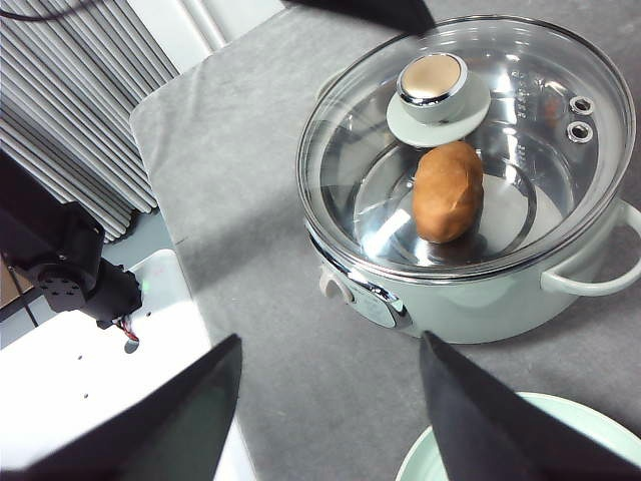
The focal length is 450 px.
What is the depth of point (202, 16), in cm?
137.2
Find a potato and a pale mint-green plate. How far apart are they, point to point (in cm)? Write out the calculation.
Potato: pixel (448, 179), depth ≈ 36.3 cm
Pale mint-green plate: pixel (422, 465), depth ≈ 34.5 cm
Gap in the image plane ≈ 22.0 cm
Depth gap = 36.3 − 34.5 = 1.8 cm
Straight-line distance = √(gap in the image plane² + depth gap²) = √(22.0² + 1.8²) = 22.1 cm
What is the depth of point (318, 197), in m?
0.373
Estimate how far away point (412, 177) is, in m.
0.458
